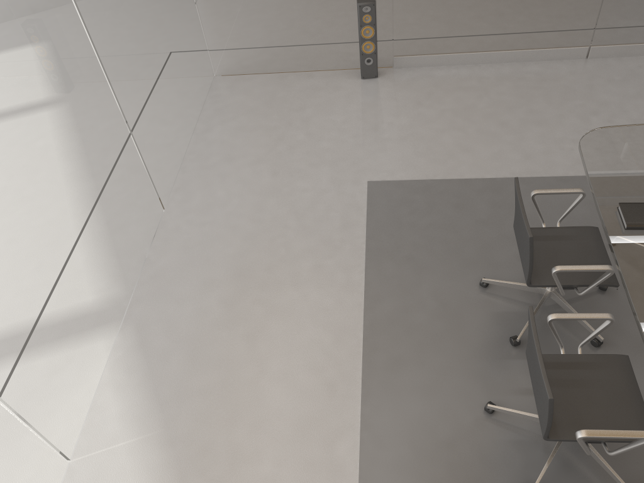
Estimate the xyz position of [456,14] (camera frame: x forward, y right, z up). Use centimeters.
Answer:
(477, 115, 194)

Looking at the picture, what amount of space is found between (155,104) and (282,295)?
5.62 ft

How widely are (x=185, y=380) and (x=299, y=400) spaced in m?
0.68

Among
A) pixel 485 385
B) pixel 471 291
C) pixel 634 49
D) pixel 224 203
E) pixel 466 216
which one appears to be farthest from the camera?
pixel 634 49

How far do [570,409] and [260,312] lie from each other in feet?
5.94

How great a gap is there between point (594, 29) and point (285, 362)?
12.9 ft

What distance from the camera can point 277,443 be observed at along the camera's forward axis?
288 cm

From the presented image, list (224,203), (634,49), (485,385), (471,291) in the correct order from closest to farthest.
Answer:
(485,385) < (471,291) < (224,203) < (634,49)

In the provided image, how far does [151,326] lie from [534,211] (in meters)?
2.63

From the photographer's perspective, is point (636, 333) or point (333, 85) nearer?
point (636, 333)

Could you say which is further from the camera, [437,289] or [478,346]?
[437,289]

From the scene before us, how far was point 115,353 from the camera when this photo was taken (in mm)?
3356

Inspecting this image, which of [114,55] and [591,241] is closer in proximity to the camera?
[591,241]

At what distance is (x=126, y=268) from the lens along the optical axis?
3570 mm

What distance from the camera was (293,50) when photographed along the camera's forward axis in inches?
203

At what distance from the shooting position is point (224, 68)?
5345mm

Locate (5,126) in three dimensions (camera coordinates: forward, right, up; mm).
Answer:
(2459, -1396, 506)

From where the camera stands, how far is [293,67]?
5.28 meters

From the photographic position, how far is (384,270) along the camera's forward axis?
3.57 meters

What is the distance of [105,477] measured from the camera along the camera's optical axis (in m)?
2.85

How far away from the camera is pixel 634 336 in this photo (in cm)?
308

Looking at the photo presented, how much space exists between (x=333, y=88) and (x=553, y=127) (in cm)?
191

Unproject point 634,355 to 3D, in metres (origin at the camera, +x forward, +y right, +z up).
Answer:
(3.00, 1.69, -0.62)
